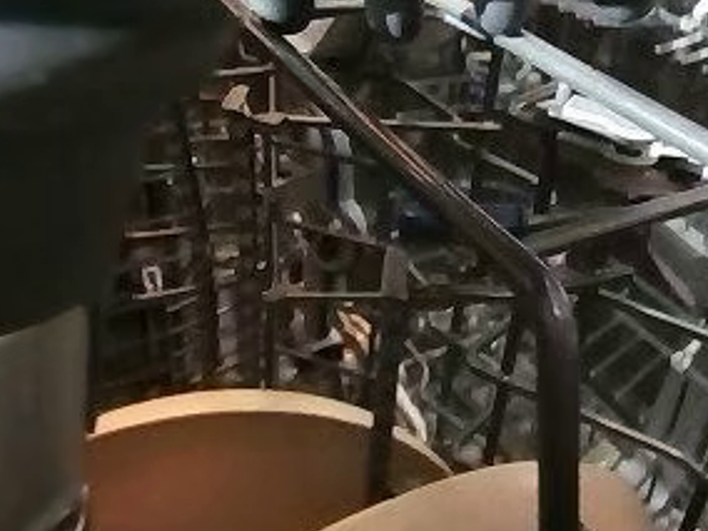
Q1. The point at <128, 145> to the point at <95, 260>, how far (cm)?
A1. 1.4

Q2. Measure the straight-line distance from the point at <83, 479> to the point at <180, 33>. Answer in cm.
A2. 6.1

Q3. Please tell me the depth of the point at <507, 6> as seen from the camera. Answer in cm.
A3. 17.1

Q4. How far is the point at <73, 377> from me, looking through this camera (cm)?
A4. 8.8

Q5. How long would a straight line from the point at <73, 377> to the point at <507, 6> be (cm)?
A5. 12.6

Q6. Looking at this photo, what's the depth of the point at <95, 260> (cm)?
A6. 8.0

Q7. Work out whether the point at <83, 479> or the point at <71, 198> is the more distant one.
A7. point at <83, 479>

